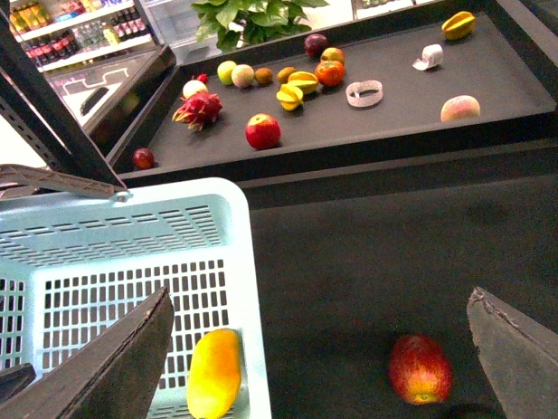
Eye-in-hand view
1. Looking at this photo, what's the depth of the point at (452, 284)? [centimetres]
58.9 centimetres
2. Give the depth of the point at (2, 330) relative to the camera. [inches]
19.2 inches
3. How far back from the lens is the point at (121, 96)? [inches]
48.8 inches
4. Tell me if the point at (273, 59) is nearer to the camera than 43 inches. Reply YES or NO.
NO
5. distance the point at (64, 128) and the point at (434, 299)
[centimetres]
84.7 centimetres
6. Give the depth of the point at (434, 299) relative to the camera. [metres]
0.579 metres
